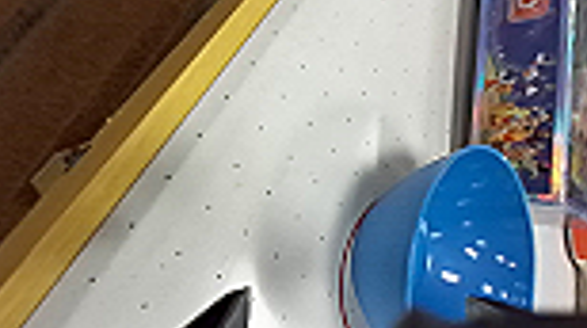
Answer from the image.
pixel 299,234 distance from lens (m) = 0.216
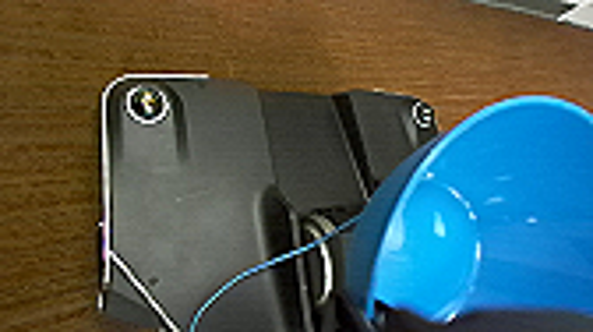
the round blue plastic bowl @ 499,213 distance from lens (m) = 0.207
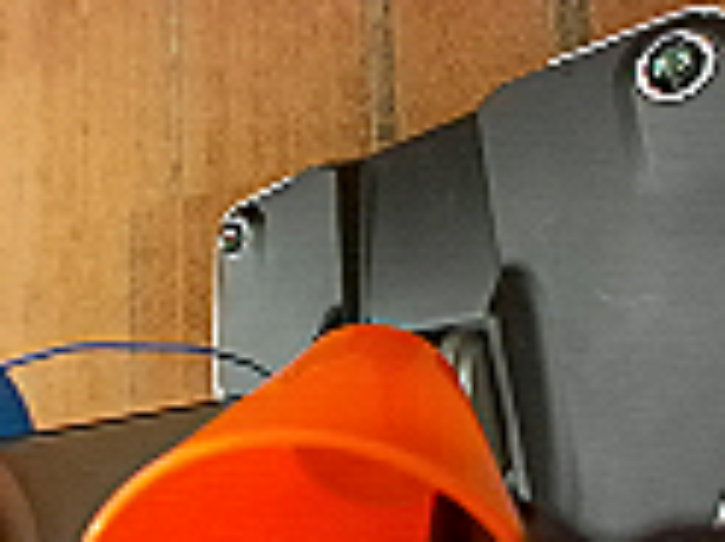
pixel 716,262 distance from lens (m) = 0.398
